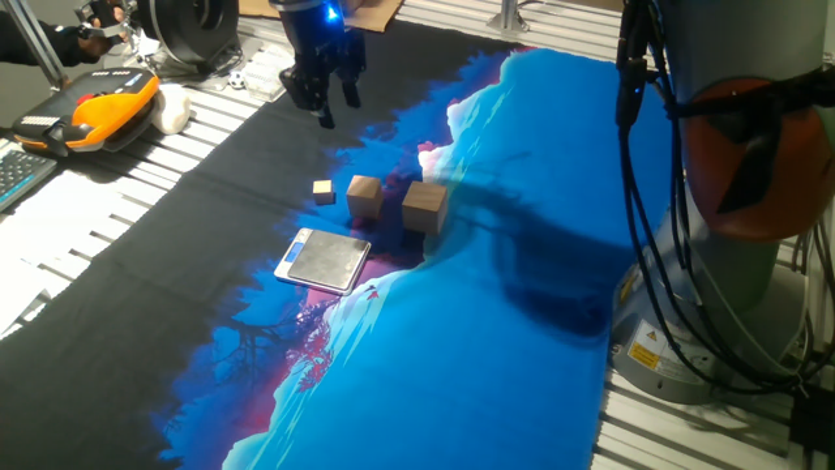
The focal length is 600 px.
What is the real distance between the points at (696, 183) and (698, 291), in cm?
18.8
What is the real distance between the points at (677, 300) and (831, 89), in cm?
28.6
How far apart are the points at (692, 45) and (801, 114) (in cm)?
9.5
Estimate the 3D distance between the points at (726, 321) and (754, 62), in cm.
31.0
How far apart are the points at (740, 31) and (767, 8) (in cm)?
2.2
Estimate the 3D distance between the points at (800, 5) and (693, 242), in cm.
29.2
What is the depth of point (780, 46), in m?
0.437
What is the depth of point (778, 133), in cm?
45.4
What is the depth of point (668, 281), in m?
0.671
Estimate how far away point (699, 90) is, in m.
0.479
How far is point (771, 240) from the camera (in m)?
0.488
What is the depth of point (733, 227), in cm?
49.8
